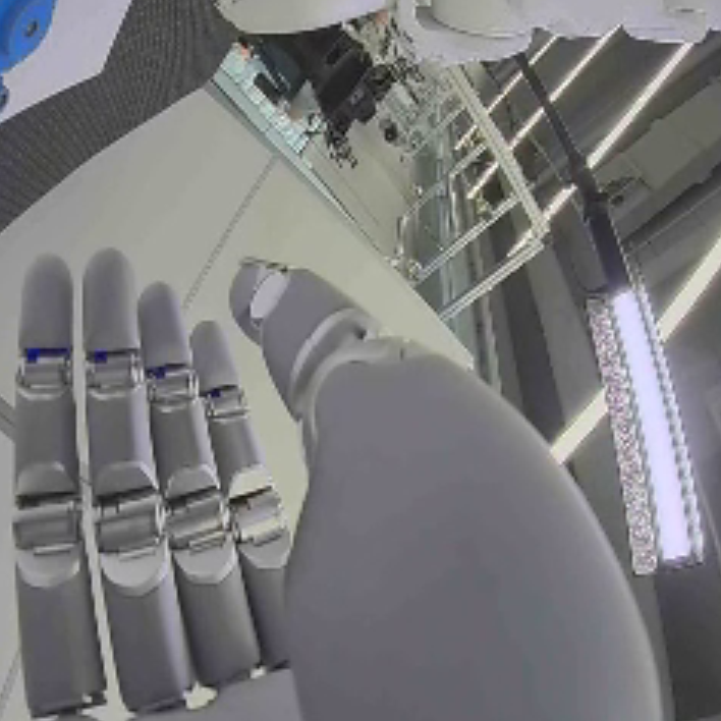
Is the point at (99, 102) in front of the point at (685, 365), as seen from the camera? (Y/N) Y
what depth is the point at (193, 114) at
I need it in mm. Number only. 1099
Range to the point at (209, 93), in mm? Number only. 1092
